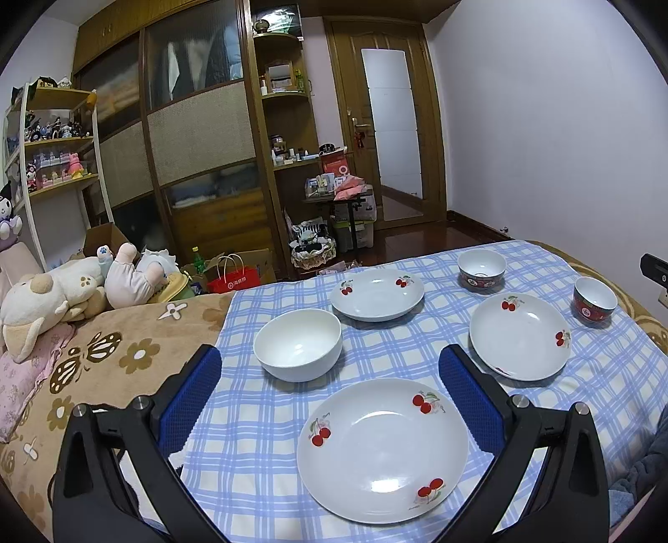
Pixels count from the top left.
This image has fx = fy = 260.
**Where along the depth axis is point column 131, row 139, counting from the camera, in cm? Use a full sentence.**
The estimated depth of point column 131, row 139 from the camera is 108.0 cm.

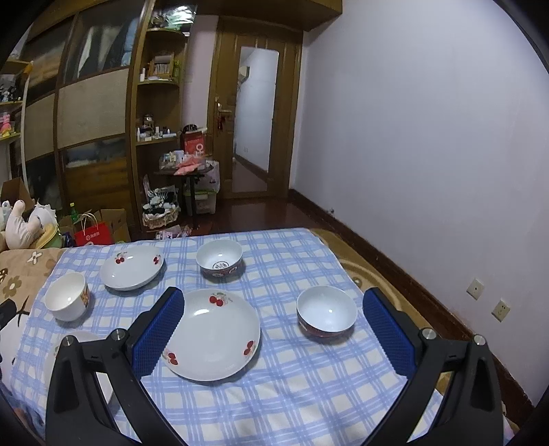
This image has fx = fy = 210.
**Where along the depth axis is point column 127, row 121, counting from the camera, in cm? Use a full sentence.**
The estimated depth of point column 127, row 121 from the camera is 103.7 cm.

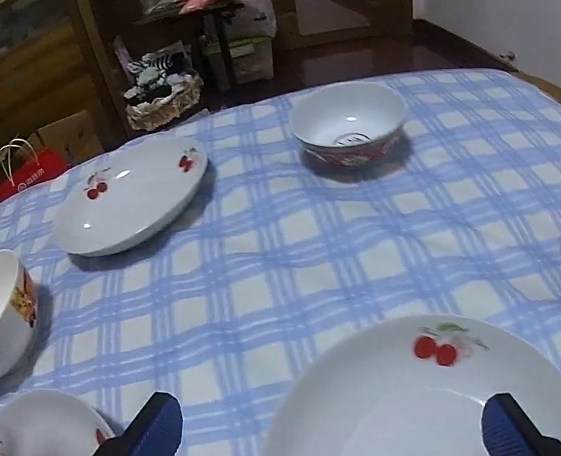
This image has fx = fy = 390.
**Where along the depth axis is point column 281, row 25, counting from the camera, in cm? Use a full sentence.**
The estimated depth of point column 281, row 25 from the camera is 187.2 cm.

